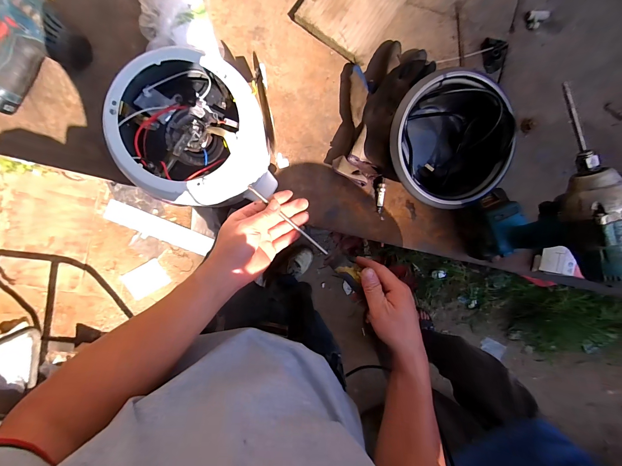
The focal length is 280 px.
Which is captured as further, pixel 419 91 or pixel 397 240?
pixel 397 240

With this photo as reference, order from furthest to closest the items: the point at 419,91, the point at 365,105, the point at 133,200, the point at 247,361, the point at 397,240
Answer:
the point at 133,200
the point at 397,240
the point at 365,105
the point at 419,91
the point at 247,361

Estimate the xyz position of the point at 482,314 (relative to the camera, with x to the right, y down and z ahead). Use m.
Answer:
(0.920, 0.437, 1.502)

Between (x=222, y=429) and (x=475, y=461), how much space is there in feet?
2.032

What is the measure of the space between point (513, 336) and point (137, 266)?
6.372 ft

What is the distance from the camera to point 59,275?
1248 mm

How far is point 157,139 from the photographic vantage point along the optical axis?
0.386 meters

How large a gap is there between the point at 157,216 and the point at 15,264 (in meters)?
0.626

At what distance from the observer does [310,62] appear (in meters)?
0.489

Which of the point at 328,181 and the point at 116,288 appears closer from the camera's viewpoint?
the point at 328,181

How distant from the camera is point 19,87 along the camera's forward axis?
0.435 m

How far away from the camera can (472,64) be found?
50.9 centimetres

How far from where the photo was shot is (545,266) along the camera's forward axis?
536 millimetres

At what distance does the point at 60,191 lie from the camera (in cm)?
122.0

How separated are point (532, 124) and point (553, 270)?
10.72 inches

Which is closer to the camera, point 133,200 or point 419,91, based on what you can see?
point 419,91

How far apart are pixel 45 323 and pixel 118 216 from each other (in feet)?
1.905

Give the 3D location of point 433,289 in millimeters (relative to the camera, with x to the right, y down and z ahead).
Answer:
(641, 295, 1470)

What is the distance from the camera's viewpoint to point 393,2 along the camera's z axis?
46.8 centimetres

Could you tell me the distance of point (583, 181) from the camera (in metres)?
0.296

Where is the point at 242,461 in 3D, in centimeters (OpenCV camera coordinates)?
(-5.8, 19.1, 23.4)

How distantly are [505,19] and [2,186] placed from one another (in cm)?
177.4

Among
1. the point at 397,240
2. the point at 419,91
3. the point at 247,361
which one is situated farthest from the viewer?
the point at 397,240
